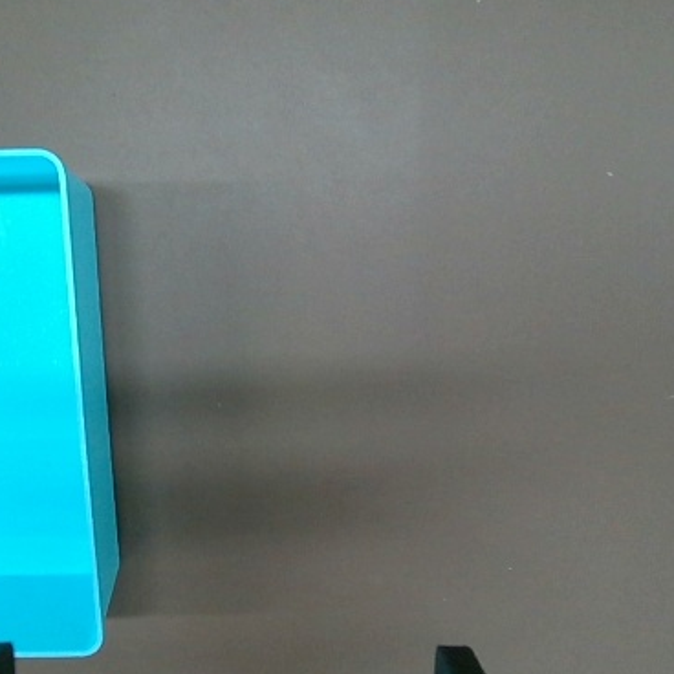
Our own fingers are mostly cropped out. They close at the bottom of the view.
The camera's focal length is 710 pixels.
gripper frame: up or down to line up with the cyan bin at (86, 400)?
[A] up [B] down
A
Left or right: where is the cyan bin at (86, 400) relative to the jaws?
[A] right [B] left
B
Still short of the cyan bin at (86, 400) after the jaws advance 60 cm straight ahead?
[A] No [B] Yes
A
